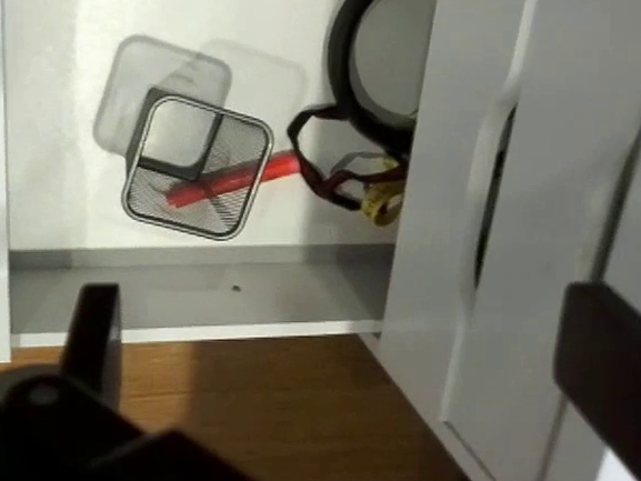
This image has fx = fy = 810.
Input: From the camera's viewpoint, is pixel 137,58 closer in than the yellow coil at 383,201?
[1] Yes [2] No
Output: [1]
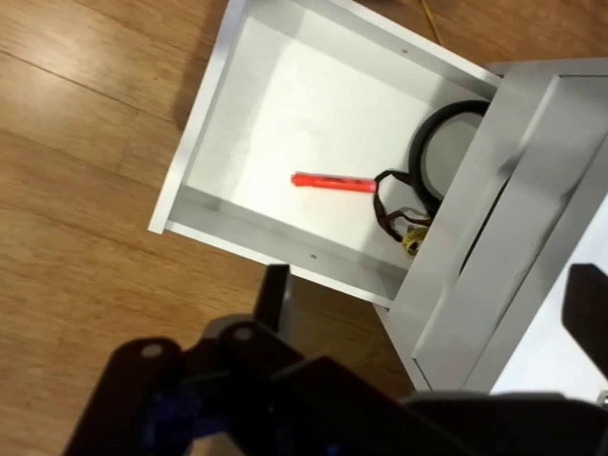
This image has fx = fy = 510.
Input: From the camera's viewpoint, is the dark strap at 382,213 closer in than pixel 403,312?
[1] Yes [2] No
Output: [2]
